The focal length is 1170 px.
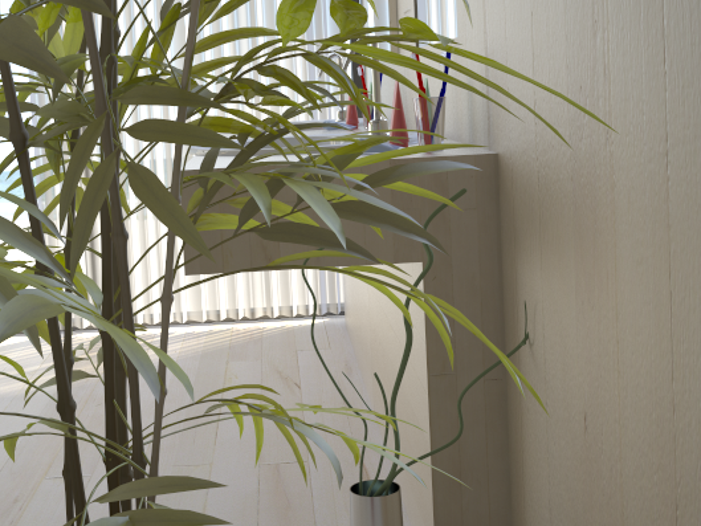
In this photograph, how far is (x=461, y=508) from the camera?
2043mm

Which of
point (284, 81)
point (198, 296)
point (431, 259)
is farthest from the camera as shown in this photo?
point (198, 296)

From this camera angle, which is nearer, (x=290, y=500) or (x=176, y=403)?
(x=290, y=500)

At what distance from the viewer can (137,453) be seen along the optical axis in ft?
2.77

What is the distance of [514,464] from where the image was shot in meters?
1.99

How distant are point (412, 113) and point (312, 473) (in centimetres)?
97

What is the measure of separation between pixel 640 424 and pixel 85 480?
1.82m

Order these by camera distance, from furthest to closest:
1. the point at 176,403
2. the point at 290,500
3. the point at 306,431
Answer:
the point at 176,403 > the point at 290,500 > the point at 306,431

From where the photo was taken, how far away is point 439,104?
2.05 metres

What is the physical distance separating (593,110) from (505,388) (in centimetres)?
76

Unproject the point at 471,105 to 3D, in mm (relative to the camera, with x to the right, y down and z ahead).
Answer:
(225, -295, 2184)

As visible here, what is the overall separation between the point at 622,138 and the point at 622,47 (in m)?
0.10

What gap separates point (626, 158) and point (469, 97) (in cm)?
96

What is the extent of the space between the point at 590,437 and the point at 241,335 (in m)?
2.94

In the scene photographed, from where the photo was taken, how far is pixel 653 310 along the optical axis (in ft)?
3.94

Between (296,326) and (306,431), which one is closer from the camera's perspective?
(306,431)

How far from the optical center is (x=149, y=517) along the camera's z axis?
716mm

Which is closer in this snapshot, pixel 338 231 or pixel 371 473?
pixel 338 231

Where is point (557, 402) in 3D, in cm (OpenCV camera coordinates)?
(29, 19, 165)

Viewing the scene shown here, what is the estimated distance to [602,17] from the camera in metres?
1.30

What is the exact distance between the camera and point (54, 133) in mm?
827

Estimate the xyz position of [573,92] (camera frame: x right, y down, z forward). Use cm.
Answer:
(28, -21, 145)

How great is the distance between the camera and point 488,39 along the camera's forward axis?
1.97 meters
